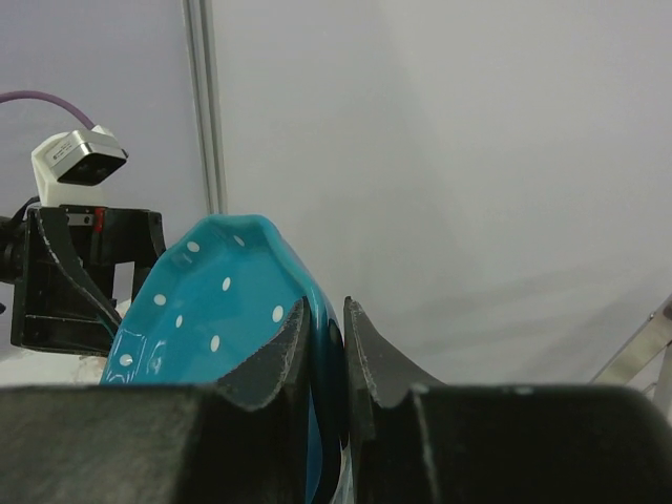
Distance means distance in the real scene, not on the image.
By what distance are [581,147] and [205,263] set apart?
0.318m

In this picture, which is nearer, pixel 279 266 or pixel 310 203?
pixel 279 266

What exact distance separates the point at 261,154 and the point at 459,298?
15.03 inches

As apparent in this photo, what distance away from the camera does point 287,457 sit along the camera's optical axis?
63mm

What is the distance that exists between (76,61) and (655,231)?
2.209 ft

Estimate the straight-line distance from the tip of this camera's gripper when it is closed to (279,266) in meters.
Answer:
0.033

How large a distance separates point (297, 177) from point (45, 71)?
0.348 metres

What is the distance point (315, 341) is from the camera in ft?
0.390

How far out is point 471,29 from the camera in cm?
36.6

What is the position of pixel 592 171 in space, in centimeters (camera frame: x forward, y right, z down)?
(34.4, 21.9, -6.9)

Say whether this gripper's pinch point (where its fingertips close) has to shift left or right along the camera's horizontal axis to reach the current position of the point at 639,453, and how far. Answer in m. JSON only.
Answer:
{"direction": "right", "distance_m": 0.025}

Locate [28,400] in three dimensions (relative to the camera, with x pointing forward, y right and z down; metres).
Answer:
(0.034, -0.025, 0.012)

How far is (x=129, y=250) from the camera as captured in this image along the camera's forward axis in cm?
37.1

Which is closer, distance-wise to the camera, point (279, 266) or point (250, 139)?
point (279, 266)

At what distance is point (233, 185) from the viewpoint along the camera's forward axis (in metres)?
0.771

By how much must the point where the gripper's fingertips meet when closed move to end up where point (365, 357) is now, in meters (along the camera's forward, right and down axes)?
(-0.057, 0.009, 0.003)

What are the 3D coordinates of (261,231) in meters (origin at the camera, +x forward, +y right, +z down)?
(0.176, -0.031, -0.009)

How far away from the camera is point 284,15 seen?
509 mm

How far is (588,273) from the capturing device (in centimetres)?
38.2

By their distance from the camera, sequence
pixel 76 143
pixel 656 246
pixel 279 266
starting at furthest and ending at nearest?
pixel 656 246
pixel 76 143
pixel 279 266

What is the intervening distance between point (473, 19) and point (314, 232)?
37.8 cm

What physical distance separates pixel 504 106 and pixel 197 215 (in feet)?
2.026

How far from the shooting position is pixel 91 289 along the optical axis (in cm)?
28.3

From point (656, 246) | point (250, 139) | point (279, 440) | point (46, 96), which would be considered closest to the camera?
point (279, 440)

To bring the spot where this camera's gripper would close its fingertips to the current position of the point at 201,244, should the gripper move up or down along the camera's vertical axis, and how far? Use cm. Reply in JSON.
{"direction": "up", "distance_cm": 2.5}

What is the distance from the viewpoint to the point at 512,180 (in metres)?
0.395

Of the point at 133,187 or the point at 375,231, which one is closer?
the point at 375,231
